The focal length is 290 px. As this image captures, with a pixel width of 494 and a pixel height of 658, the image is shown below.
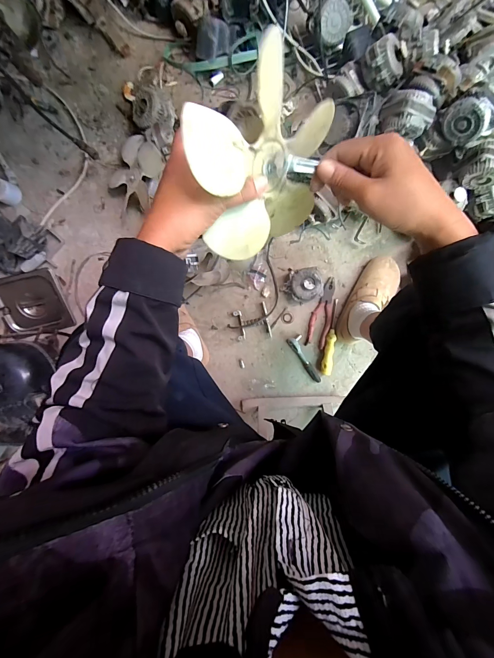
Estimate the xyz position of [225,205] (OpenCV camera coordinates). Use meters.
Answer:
(-0.021, -0.118, 0.280)

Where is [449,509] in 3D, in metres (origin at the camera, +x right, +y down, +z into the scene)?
(0.118, 0.105, 0.171)

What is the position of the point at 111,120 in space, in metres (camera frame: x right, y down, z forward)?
(-0.333, -0.510, 0.718)

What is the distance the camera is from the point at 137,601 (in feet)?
0.437

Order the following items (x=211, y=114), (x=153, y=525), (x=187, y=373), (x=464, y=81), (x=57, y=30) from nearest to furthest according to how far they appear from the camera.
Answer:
(x=153, y=525)
(x=211, y=114)
(x=187, y=373)
(x=464, y=81)
(x=57, y=30)

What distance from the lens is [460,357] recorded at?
11.03 inches

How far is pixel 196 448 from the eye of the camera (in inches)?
8.68

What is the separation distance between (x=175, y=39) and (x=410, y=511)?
3.194 ft

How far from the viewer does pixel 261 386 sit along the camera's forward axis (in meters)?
0.801

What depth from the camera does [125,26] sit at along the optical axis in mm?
687

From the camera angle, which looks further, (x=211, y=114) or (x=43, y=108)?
(x=43, y=108)

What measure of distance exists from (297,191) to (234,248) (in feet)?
0.321

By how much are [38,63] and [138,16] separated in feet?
0.839

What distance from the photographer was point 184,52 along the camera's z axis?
2.307ft

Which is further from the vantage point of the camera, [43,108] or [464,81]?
[43,108]

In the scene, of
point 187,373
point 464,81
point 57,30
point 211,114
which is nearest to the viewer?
point 211,114

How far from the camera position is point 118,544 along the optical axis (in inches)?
5.86

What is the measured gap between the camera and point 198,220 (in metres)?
0.273

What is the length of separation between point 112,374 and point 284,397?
23.13 inches

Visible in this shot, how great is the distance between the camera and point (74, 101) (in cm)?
68.9

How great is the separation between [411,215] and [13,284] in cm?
86.0

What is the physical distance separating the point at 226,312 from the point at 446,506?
0.655 m
